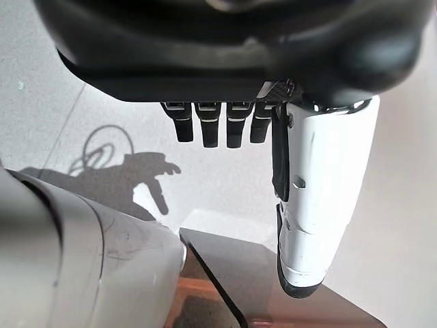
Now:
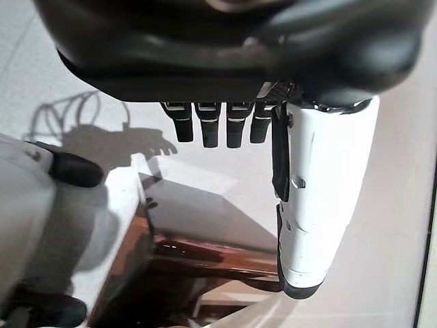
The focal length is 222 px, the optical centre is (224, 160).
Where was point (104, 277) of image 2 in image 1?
out of view
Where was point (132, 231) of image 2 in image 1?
[177, 295]
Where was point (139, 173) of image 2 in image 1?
[180, 228]
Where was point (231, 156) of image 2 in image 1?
[266, 202]
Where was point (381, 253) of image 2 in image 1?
[431, 292]
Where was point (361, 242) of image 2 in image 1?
[408, 282]
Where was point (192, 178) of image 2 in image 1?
[230, 229]
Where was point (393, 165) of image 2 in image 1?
[424, 194]
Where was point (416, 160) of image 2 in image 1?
out of view
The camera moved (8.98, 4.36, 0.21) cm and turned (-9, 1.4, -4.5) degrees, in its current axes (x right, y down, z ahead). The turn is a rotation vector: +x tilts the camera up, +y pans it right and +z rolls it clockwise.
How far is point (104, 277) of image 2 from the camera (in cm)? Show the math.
In image 1: out of view, so can't triangulate
Depth by eye ≈ 56.1 cm
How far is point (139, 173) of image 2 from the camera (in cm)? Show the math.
In image 1: (180, 228)
Lens distortion: small
With the camera's turn undone = (180, 228) rotated by (9, -1.4, 4.5) degrees = (172, 188)
Shift in x = 172 − 139 = 33 px
Pixels from centre = 172 − 224 = -52 px
Depth = (focal length × move right − pixels from centre × move ahead) ÷ shift = (222 × 8.98 − (-52) × 0.21) ÷ 33 = (1993.56 − (-10.92)) ÷ 33 = 2004.48 ÷ 33 = 60.7 cm
